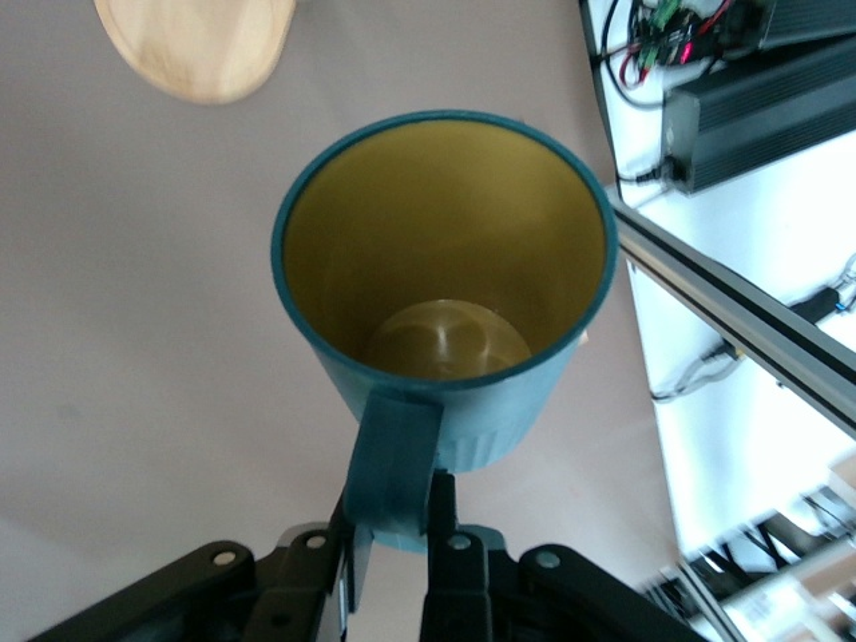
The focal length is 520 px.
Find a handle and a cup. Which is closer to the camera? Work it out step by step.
Handle: at (391, 471), depth: about 11.2 cm
Cup: at (444, 253), depth: about 19.1 cm
Depths: 11.2 < 19.1
Answer: handle
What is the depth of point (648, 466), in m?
1.054
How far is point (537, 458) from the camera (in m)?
0.910
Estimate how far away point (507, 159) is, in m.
0.151
